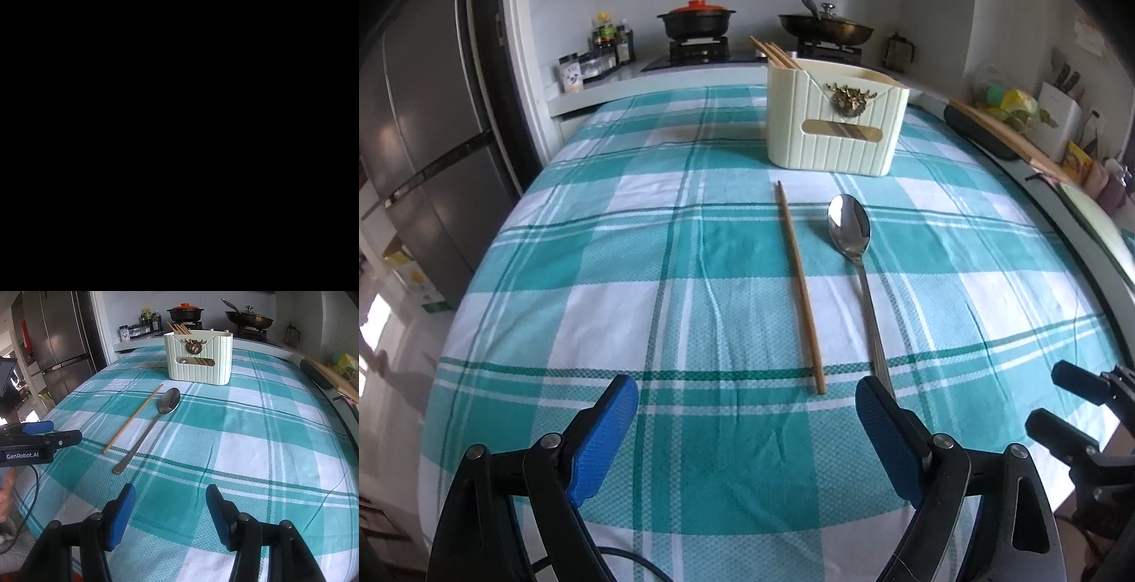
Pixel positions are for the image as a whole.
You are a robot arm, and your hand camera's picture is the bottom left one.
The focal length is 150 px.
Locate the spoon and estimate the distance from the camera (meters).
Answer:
(147, 435), 0.244 meters

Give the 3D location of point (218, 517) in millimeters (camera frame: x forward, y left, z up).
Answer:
(83, -25, -49)

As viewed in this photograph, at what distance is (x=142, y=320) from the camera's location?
3.143ft

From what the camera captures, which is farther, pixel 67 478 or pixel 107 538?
pixel 67 478

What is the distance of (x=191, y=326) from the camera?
2.718 ft

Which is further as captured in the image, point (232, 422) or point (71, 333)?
point (71, 333)

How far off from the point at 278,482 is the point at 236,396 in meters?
0.213

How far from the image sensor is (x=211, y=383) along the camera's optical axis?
14.17 inches

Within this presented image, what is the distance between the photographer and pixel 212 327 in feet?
3.335

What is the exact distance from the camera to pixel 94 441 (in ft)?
0.793

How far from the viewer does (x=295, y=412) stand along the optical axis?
10.72 inches

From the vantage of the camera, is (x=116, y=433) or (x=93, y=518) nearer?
(x=93, y=518)

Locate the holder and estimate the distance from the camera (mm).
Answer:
(199,357), 322 mm

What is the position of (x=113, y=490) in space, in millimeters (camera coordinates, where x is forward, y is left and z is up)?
(173, 82, -67)

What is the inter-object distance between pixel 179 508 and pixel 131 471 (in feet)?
0.270

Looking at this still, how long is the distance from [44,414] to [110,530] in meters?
2.185

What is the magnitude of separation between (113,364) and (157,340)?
29.6 cm

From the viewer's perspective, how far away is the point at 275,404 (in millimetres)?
293

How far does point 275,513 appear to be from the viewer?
138 millimetres
